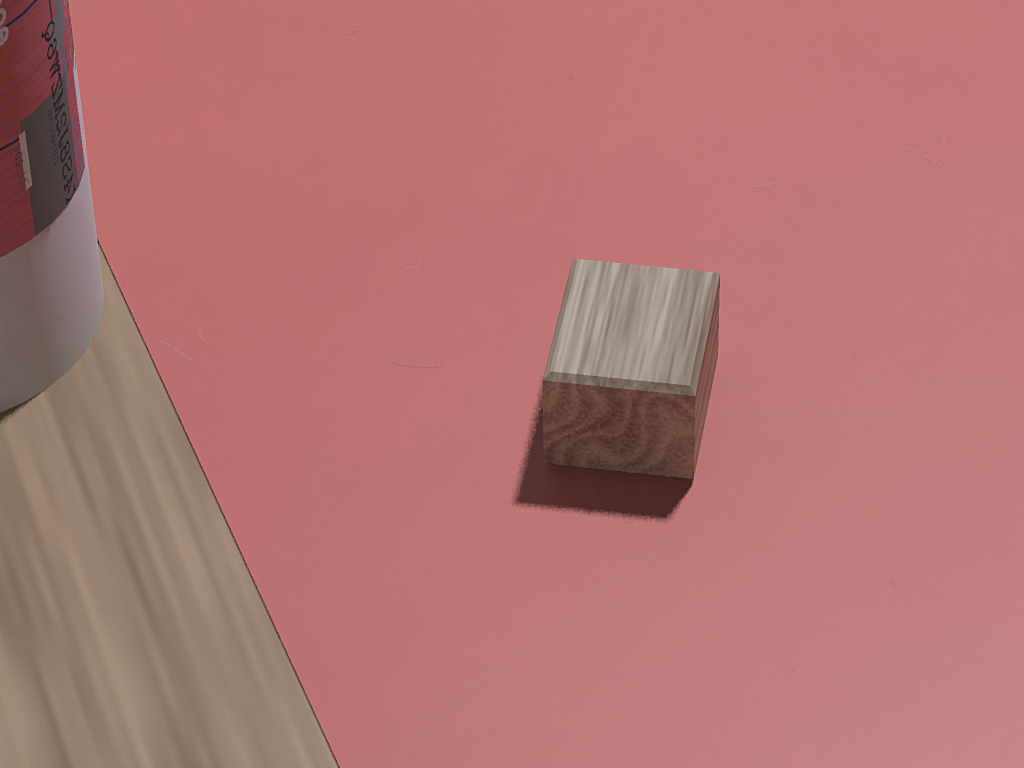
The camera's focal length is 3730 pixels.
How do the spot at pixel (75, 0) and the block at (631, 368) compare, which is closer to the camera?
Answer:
block at (631, 368)
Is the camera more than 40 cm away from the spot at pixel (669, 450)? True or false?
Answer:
true
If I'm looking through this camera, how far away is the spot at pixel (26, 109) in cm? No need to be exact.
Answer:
74
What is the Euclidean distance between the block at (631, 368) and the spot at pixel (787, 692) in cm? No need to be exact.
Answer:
8
